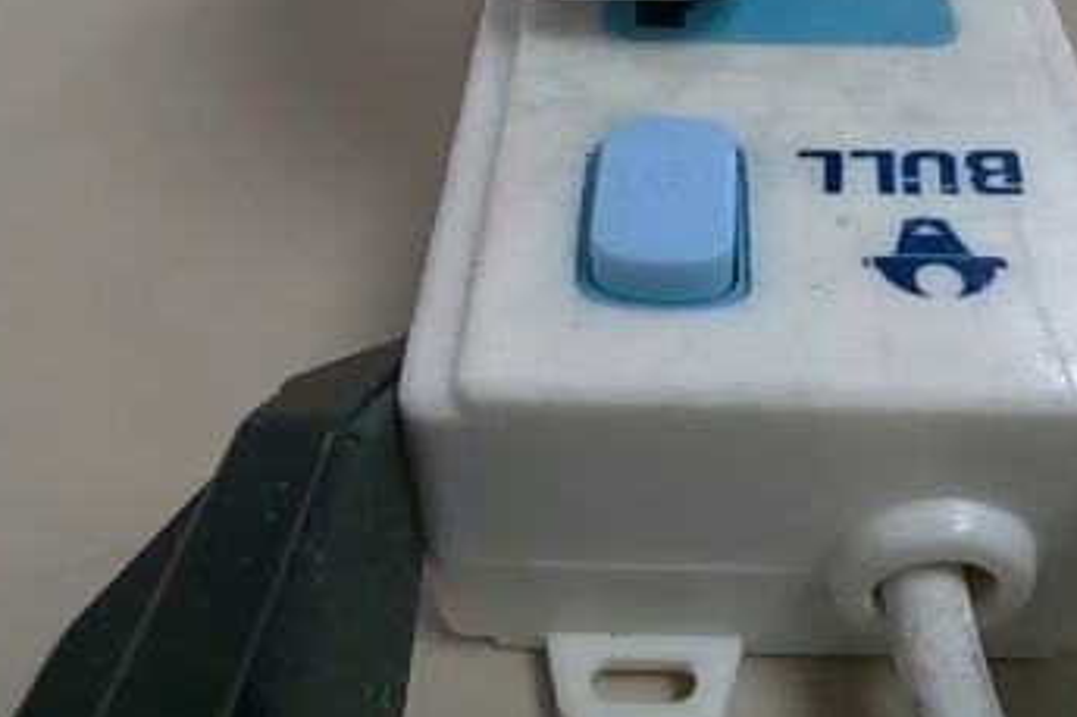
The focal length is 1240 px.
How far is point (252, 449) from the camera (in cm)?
7.8
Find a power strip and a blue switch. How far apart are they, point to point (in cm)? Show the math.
Power strip: pixel (796, 314), depth ≈ 9.0 cm
Blue switch: pixel (665, 217), depth ≈ 9.1 cm
Offset in the image plane ≈ 1.2 cm
Depth offset = 9.1 - 9.0 = 0.1 cm
Total distance = √(offset in the image plane² + depth offset²) = √(1.2² + 0.1²) = 1.2 cm
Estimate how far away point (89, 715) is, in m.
0.06
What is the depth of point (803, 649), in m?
0.10
